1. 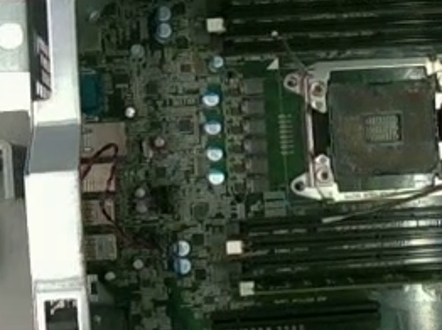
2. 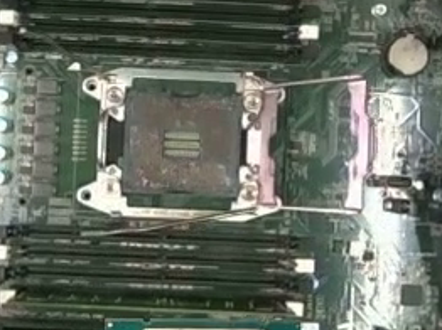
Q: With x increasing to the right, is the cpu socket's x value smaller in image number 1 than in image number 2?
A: No
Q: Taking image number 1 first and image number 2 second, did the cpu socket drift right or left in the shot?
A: Left
